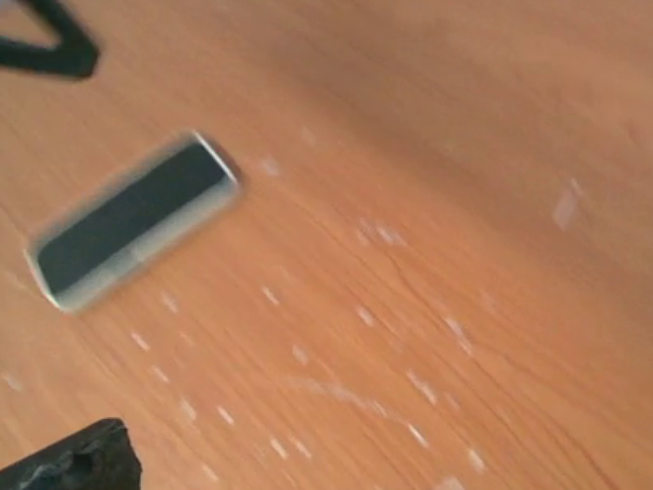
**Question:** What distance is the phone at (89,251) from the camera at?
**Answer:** The camera is 0.444 m from the phone at (89,251).

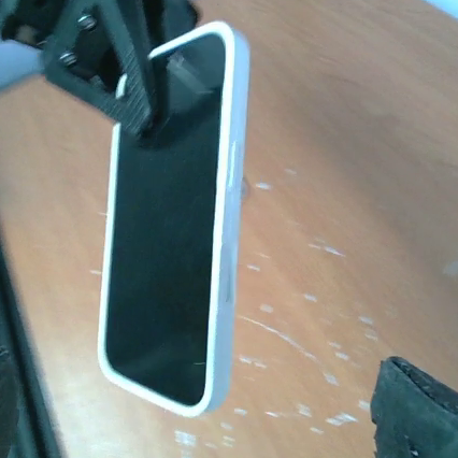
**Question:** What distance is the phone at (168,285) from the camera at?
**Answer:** The camera is 0.172 m from the phone at (168,285).

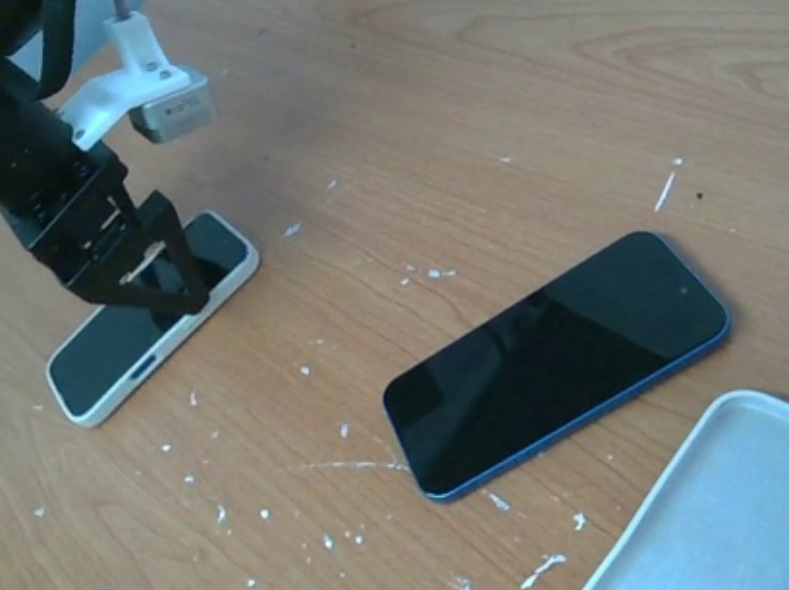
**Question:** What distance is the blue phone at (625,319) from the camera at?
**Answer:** The camera is 0.325 m from the blue phone at (625,319).

